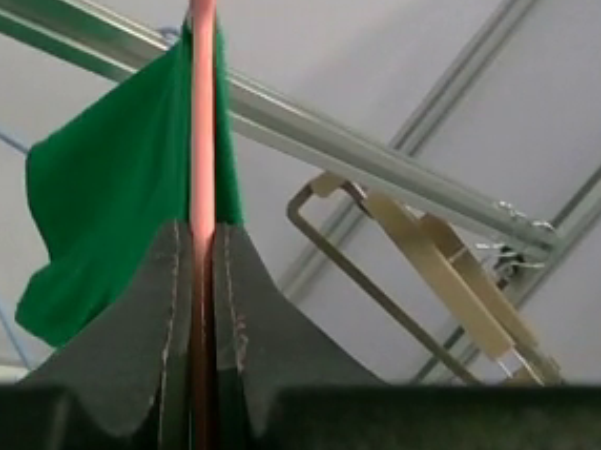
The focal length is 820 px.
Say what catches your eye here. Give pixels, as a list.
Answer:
- shirt [114,200]

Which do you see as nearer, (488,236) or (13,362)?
(488,236)

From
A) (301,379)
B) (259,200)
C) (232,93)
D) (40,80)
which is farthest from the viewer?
(259,200)

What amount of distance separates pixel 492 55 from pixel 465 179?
169 millimetres

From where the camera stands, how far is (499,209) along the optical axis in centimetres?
76.7

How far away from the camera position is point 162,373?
0.274 ft

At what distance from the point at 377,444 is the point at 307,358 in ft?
0.182

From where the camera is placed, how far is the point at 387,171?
0.633 metres

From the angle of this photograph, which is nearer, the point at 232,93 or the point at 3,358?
the point at 232,93

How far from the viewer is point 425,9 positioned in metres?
1.018

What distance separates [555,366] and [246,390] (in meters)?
0.872

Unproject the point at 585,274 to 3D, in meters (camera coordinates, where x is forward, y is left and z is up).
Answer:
(0.944, -0.311, -0.052)

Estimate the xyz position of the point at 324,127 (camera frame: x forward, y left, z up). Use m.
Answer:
(0.561, -0.016, 0.067)

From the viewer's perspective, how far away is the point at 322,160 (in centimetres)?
58.0

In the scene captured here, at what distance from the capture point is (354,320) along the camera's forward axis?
1.147m

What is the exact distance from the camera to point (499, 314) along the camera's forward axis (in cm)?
84.3

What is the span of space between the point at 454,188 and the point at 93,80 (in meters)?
0.377

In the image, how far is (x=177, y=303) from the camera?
104mm
